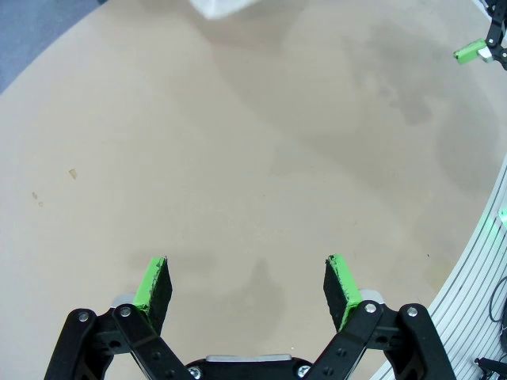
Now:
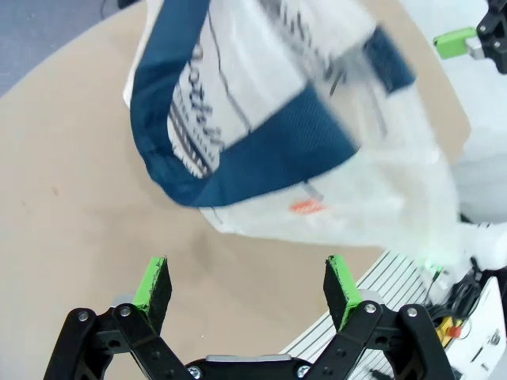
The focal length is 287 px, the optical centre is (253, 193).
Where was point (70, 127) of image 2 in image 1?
[88, 93]
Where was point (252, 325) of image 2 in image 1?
hidden
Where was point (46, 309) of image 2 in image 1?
hidden
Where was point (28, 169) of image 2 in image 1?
[38, 152]
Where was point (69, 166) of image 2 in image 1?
[88, 138]
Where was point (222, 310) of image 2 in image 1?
[315, 307]
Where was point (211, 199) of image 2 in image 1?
moved
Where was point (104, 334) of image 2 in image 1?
on the gripper
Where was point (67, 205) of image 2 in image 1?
[88, 186]
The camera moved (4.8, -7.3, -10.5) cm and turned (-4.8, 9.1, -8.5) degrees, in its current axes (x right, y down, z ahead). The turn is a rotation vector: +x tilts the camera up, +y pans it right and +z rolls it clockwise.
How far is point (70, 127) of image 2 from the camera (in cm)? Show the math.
Same point in image 1: (88, 93)
Lens distortion: too large to triangulate
Depth ≈ 34.0 cm
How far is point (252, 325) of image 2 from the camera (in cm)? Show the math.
Same point in image 1: hidden, so can't triangulate
Depth ≈ 40.8 cm
